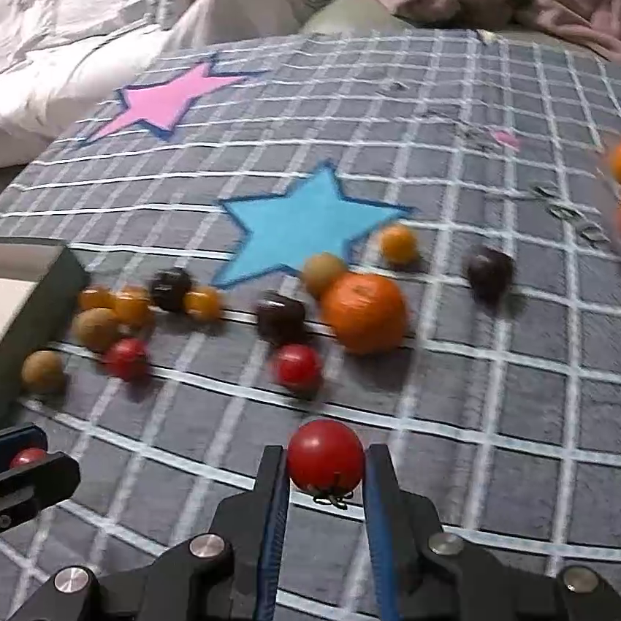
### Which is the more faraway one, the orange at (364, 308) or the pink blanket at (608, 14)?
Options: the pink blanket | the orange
the pink blanket

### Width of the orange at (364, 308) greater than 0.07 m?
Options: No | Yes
No

